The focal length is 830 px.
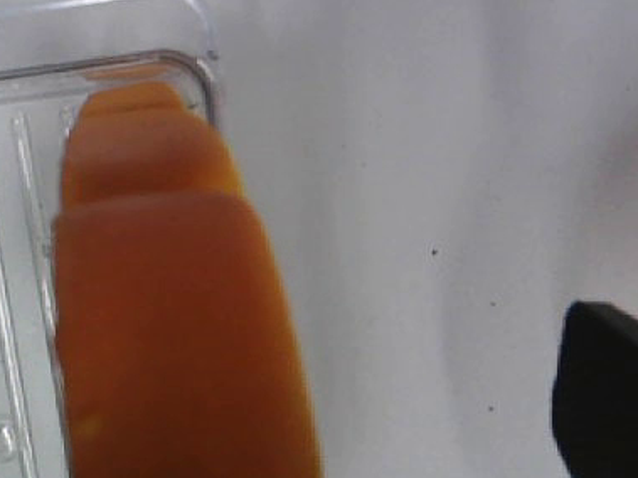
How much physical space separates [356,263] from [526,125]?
50mm

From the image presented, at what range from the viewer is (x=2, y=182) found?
0.19 m

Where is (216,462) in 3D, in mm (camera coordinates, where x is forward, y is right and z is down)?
(62, -8, 16)

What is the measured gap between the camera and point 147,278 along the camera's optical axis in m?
0.07

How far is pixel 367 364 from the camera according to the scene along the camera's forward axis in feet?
0.67

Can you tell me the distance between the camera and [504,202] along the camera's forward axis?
0.20 meters

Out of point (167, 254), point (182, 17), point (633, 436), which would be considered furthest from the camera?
point (182, 17)

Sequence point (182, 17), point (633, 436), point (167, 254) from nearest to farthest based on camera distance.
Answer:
point (167, 254) → point (633, 436) → point (182, 17)

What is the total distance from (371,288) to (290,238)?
0.02 metres

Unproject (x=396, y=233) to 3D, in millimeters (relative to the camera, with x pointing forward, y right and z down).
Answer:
(196, 18, -2)

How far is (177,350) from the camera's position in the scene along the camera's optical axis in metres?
0.06

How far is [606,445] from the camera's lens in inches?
4.22

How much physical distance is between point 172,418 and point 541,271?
0.15m

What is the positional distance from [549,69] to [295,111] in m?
0.06

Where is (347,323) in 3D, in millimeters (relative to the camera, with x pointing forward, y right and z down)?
(200, 7, 20)

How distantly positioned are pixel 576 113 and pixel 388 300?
0.198 ft

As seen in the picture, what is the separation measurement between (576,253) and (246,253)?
14.2cm

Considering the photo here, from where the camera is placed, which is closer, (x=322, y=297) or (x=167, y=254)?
(x=167, y=254)

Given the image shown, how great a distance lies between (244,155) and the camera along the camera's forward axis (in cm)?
19.0

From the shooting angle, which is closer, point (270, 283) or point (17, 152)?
point (270, 283)

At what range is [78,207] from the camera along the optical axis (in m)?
0.08

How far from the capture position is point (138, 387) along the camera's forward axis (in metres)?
0.06

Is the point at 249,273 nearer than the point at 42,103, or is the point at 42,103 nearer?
the point at 249,273
